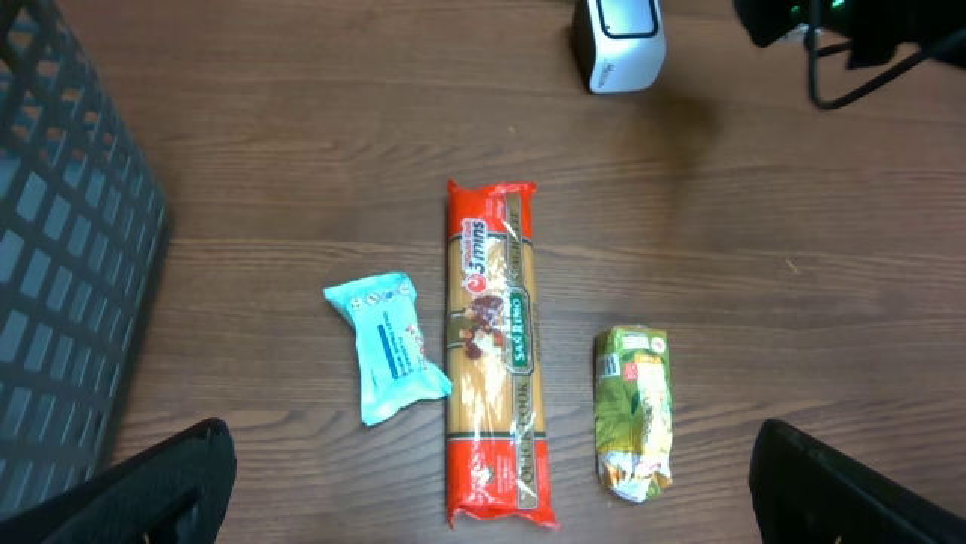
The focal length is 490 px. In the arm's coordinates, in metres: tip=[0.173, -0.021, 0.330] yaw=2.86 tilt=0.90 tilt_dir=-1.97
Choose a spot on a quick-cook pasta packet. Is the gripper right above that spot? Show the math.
Quick-cook pasta packet: pixel (498, 463)
Where the gripper would land: (423, 485)
Offset right in the picture ≈ 0.057 m
Offset up in the picture ≈ 0.016 m
Picture right, in the arm's axes = (cos(yaw), sin(yaw)) = (cos(2.86), sin(2.86)) = (-0.961, 0.278)
Picture up, in the arm's axes = (-sin(yaw), cos(yaw)) = (-0.278, -0.961)
Move = offset right × picture right + offset up × picture up = 0.057 × (-0.961, 0.278) + 0.016 × (-0.278, -0.961) = (-0.059, 0.000) m
Target = tip + move = (0.173, -0.021) + (-0.059, 0.000) = (0.114, -0.021) m
Distance to move = √((-0.059)² + 0.000²) = 0.059 m
Lined up (within 0.02 m)? 0.059 ≥ 0.02, so no
